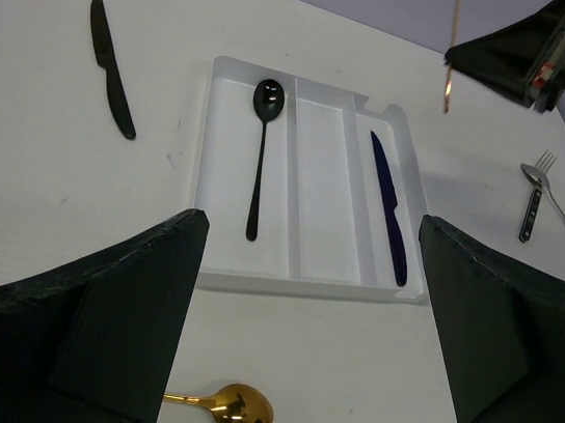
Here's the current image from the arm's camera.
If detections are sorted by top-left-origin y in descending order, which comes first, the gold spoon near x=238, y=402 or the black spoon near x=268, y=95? The gold spoon.
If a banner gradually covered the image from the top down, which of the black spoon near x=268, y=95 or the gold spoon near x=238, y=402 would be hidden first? The black spoon.
